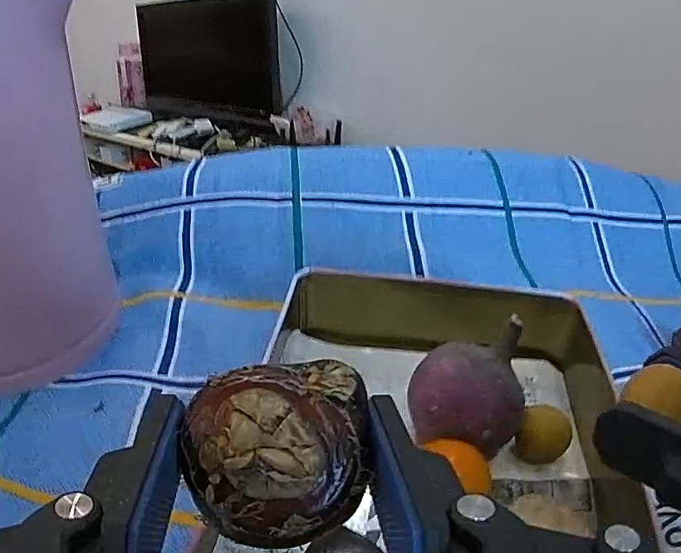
> depth of the point at (85,291)
[A] 10.0 in
[B] 15.7 in
[A]
> How big is the depth gap between the point at (508,266) and the point at (542,293)?
[A] 7.0 in
[B] 13.4 in
[C] 3.7 in
[C]
> Can you tell how far the point at (431,258) is from the camera?
[A] 53.6 in
[B] 107.3 in
[C] 26.7 in
[D] 13.3 in
[D]
> Is the point at (296,7) less than 100 in out from the lens?
[A] Yes
[B] No
[A]
> How far back from the lens is the point at (553,163)?
[A] 15.3 in
[B] 7.6 in
[A]
> Depth to the point at (247,432), please.
[A] 2.4 in
[B] 1.6 in
[C] 1.0 in
[D] 3.8 in
[D]
> Estimate the real-world distance between the point at (508,266) and the point at (542,293).
[A] 1.8 in
[B] 0.9 in
[C] 3.7 in
[C]
